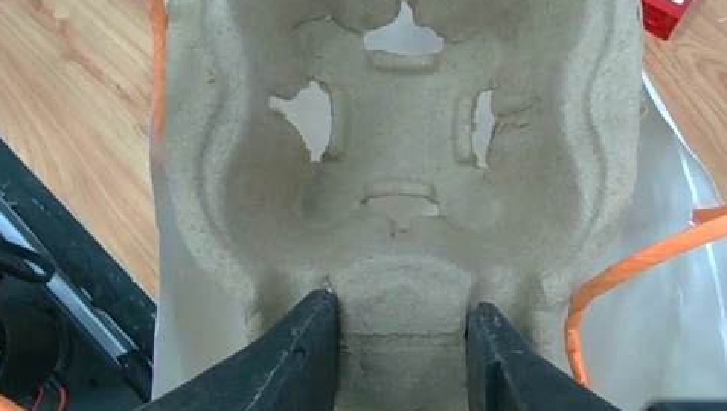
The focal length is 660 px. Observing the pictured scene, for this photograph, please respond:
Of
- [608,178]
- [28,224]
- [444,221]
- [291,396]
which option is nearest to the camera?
[291,396]

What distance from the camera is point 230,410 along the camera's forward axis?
0.083 meters

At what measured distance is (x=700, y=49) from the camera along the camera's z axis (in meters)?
0.431

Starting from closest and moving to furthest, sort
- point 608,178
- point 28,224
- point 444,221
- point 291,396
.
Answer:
point 291,396
point 608,178
point 444,221
point 28,224

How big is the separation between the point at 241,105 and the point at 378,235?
46mm

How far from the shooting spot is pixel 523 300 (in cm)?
14.2

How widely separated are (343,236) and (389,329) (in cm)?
3.1

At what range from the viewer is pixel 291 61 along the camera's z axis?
0.170m

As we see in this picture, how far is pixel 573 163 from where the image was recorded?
14.0cm

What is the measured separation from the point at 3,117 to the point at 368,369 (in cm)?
44.9

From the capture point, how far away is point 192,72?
0.471 feet

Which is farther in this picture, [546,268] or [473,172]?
[473,172]

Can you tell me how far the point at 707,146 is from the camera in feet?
1.364

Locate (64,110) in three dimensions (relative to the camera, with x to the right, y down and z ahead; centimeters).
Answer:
(-21.3, -6.8, 49.4)

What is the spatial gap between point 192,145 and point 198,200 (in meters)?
0.012

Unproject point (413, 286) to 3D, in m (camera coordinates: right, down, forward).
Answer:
(0.011, 0.018, 0.144)

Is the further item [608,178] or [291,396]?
[608,178]

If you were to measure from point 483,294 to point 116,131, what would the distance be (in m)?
0.402

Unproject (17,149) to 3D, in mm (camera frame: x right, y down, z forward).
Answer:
(-245, -39, 492)

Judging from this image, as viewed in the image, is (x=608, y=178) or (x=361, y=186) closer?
(x=608, y=178)

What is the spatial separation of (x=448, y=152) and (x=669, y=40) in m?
0.334

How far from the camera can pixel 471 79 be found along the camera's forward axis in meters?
0.179

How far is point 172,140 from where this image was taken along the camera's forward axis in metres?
0.143
